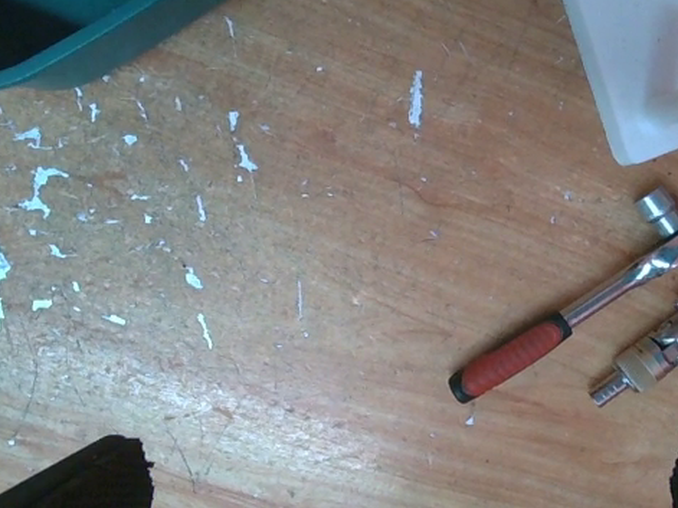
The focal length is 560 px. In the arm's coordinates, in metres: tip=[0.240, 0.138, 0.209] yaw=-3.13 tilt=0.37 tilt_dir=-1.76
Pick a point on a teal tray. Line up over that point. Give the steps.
Teal tray: at (56, 3)
Going straight down, the gripper lands at: (386, 292)
Gap right in the image ~ -0.153 m
Gap up in the image ~ 0.142 m
Image right, in the arm's axes = (cos(yaw), sin(yaw)) = (cos(-3.13), sin(-3.13)) = (-1.000, -0.012)
Image up, in the arm's axes = (-sin(yaw), cos(yaw)) = (0.012, -1.000)
Move = gap right * image right + gap up * image up = -0.153 * (-1.000, -0.012) + 0.142 * (0.012, -1.000) = (0.155, -0.140) m
Goal = tip + move = (0.240, 0.138) + (0.155, -0.140) = (0.395, -0.002) m
Distance to move = sqrt(0.155**2 + (-0.140)**2) = 0.209 m
Lined up before moving (within 0.02 m)? 0.209 >= 0.02, so no
